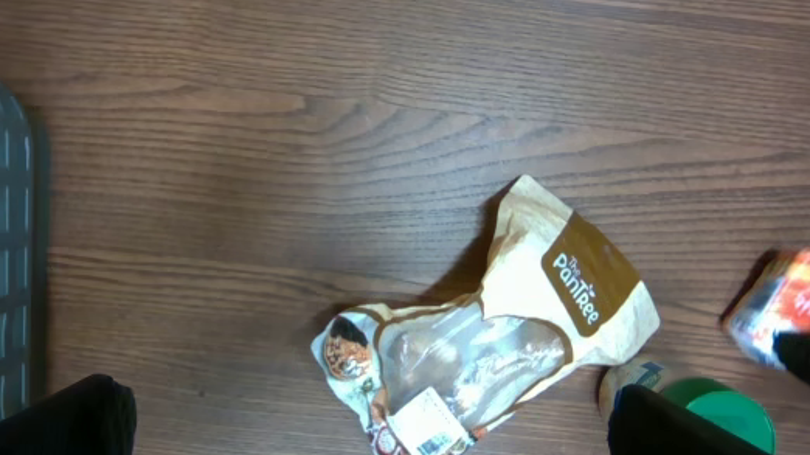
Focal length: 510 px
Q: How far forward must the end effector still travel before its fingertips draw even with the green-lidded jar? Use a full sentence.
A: To be level with the green-lidded jar, the gripper must still advance 5.9 inches.
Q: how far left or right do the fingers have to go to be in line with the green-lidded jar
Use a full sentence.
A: The lateral offset of the green-lidded jar from the gripper fingertips is 8.2 inches right.
